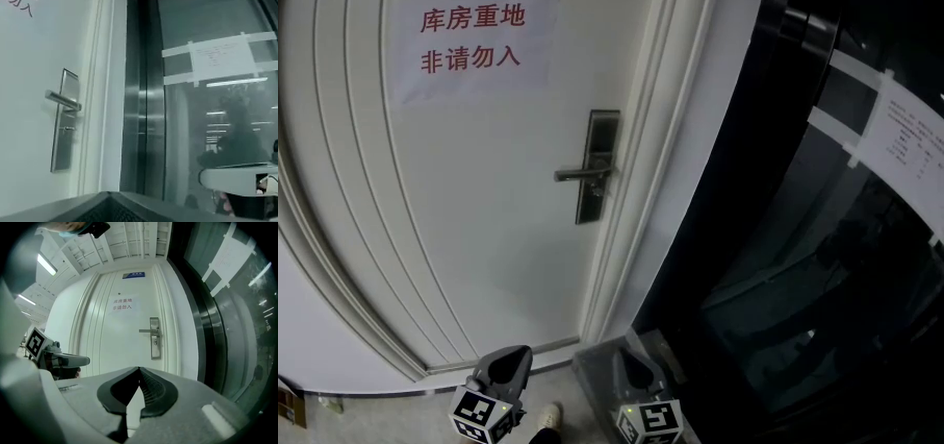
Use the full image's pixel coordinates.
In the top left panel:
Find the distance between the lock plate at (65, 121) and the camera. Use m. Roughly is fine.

0.45 meters

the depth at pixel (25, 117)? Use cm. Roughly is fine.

34 centimeters

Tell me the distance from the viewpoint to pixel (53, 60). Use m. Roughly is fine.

0.44 meters

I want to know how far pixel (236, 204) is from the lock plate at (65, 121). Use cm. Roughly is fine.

46 centimeters

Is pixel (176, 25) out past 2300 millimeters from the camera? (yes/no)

no

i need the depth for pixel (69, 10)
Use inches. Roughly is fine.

20 inches

